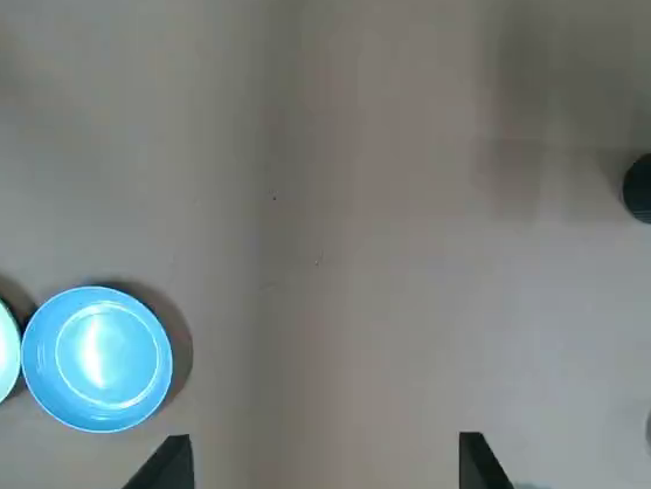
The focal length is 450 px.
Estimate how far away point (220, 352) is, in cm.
61.6
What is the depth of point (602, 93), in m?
0.58
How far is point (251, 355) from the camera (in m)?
0.62
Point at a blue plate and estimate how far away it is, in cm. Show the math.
Pixel: (94, 348)
Opposite edges: (21, 359), (171, 359)
Size in the image = 171 - 21 = 150 px
Actual size ~ 19.4 cm
Depth = focal length * actual size / size in the image = 450 * 19.4 / 150 = 58.2 cm
